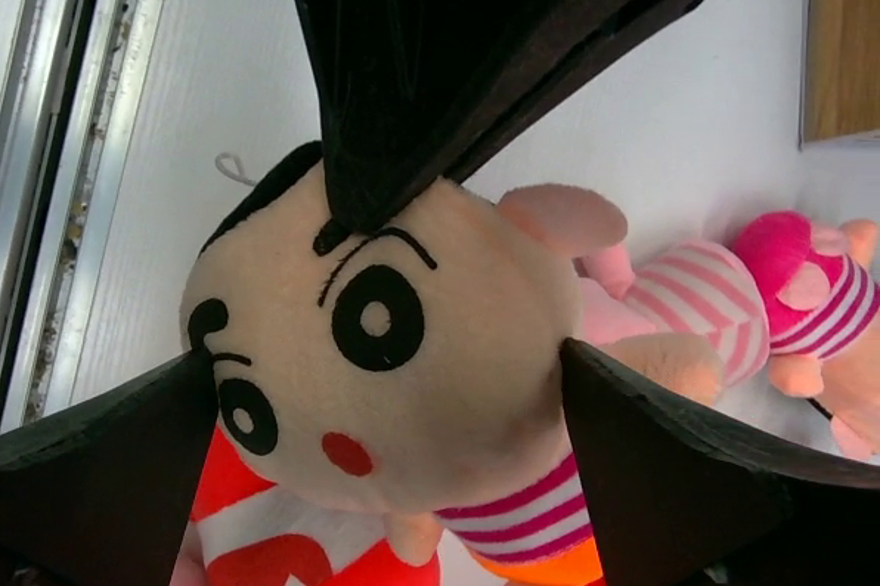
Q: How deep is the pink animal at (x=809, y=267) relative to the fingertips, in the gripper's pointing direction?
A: 14.4 centimeters
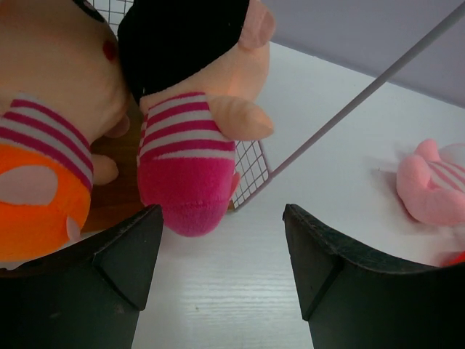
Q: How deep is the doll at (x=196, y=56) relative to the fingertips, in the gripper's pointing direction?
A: 7.7 centimeters
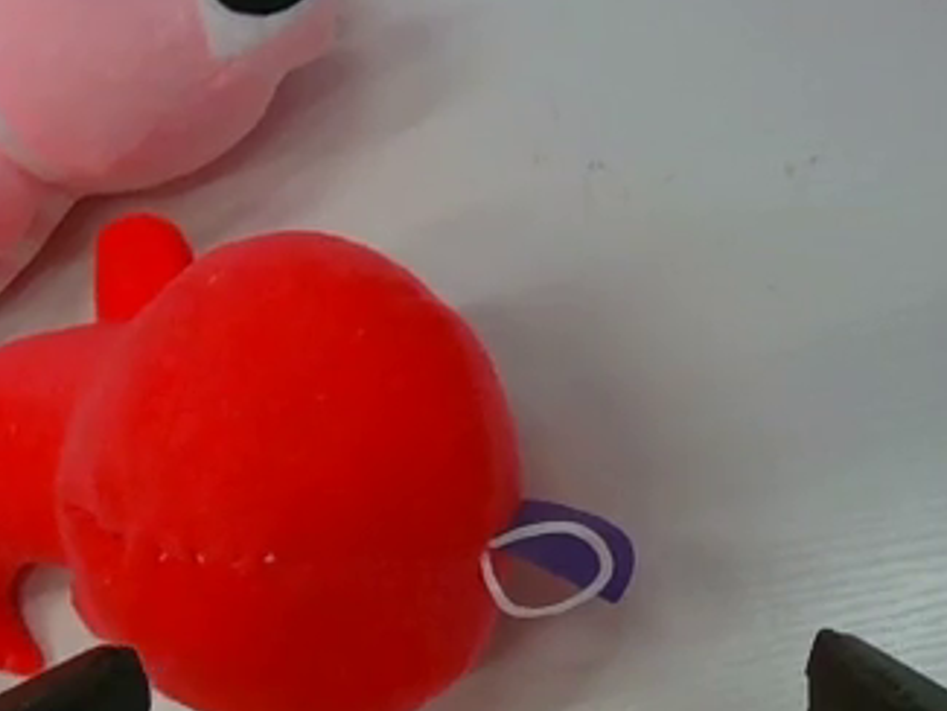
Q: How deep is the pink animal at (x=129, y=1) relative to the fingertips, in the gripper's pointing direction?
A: 21.6 centimeters
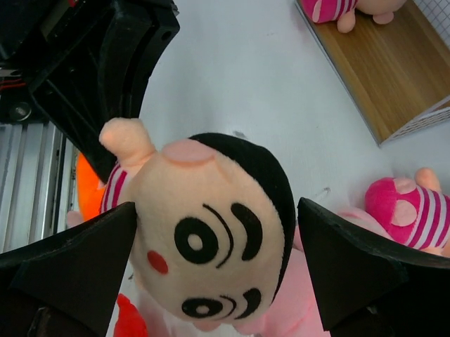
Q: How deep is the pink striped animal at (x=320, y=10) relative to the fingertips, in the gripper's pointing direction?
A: 36.8 centimeters
